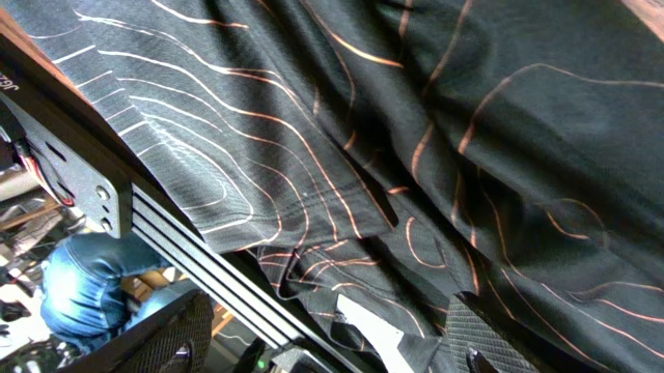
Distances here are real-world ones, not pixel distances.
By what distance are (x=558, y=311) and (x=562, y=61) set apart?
0.287ft

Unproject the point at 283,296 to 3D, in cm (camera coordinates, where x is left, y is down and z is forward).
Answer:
(2.2, 5.5, 16.4)

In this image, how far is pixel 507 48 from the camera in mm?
79

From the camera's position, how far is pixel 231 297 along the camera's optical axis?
0.213 m

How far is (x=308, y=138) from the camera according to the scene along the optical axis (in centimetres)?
10.5

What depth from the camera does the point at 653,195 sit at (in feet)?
0.263

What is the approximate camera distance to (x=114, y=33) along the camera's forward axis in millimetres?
111

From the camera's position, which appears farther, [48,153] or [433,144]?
[48,153]

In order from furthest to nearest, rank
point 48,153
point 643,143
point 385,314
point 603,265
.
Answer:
point 48,153 → point 385,314 → point 603,265 → point 643,143

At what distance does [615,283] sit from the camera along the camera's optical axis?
0.328 feet

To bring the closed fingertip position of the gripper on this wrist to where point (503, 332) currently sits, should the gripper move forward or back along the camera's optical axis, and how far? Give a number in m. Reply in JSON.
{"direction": "back", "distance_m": 0.027}

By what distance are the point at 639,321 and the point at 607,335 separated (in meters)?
0.013

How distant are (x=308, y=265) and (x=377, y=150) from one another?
0.277 feet

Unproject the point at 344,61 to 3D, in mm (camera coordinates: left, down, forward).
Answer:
(-4, -31, 85)

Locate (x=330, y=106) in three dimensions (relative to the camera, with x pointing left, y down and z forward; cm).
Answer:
(0.0, -2.2, 9.3)

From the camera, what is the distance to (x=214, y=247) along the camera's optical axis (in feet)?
0.550

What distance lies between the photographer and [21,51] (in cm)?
19.8

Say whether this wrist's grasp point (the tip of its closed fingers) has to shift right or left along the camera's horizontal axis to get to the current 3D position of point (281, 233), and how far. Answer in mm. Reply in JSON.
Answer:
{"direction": "left", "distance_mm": 19}

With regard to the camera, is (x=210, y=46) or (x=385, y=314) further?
(x=385, y=314)

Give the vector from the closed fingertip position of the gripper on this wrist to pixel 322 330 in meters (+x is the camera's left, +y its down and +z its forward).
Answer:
(0.004, 0.047, 0.095)

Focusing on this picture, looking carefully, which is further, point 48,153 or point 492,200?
point 48,153

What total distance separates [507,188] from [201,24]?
3.81 inches

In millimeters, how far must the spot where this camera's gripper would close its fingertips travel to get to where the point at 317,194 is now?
39

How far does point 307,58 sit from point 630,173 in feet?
0.281

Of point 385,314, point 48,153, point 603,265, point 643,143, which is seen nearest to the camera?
point 643,143

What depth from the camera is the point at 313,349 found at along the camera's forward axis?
196 millimetres

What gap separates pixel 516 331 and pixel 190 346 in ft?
0.245
